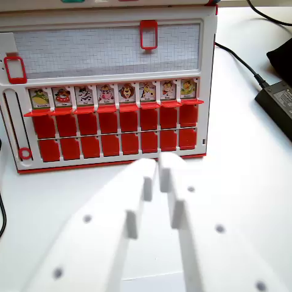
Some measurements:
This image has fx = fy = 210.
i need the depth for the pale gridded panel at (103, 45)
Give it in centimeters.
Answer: Maybe 27.6 cm.
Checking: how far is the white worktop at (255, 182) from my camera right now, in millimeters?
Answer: Maybe 351 mm.
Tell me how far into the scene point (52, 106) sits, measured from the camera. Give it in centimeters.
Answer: It's about 29.6 cm away.
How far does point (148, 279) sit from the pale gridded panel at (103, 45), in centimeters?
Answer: Somewhere around 31.1 cm.
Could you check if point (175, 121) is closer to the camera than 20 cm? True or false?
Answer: False.
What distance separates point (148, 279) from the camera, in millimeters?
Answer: 276 mm from the camera.
